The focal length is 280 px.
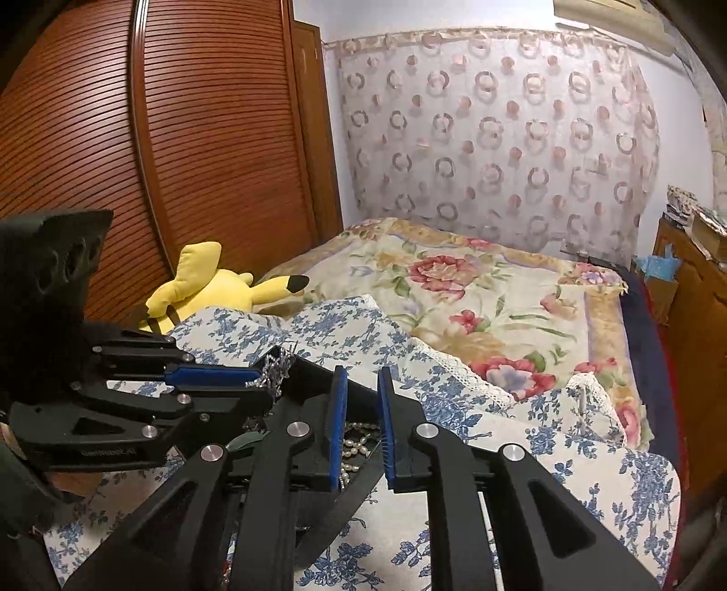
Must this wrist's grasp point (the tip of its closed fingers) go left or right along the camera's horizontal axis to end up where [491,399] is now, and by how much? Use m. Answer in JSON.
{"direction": "right", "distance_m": 0.260}

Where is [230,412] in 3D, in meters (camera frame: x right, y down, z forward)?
(-0.065, 0.052, 0.120)

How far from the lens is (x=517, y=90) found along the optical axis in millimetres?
1138

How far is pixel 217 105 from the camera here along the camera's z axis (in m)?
0.704

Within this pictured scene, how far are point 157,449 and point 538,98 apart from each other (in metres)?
2.040

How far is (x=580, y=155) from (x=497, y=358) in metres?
1.557

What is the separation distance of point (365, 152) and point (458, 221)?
0.880 meters

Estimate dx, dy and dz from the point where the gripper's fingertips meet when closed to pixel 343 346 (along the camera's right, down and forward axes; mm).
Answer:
(-43, 53, 505)

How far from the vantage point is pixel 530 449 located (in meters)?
0.175

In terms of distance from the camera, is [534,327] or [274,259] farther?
[274,259]

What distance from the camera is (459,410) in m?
0.223

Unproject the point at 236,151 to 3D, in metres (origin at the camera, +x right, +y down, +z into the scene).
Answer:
(-0.467, -0.579, 0.853)

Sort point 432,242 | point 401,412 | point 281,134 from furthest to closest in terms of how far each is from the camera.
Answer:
point 432,242 > point 281,134 > point 401,412

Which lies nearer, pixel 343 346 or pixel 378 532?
pixel 378 532

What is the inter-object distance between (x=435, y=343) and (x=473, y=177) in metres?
1.460

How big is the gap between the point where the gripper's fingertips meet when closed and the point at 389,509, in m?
0.113

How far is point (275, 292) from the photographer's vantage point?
70.3 centimetres

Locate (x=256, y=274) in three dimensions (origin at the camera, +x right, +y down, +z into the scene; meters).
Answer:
(-0.438, -0.133, 1.095)

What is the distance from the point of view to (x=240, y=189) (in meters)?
0.923

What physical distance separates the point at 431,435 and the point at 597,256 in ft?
6.769

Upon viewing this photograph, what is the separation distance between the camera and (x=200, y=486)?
51 mm

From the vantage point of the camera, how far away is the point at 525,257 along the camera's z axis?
1038 mm

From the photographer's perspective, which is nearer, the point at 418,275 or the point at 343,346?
the point at 343,346

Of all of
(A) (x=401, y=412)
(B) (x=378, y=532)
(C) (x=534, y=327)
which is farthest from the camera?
(C) (x=534, y=327)

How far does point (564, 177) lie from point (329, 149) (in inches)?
66.27

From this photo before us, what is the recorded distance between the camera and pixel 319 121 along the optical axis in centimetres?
168.3

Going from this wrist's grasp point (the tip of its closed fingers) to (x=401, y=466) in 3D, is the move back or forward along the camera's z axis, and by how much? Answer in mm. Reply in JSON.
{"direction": "back", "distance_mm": 61}
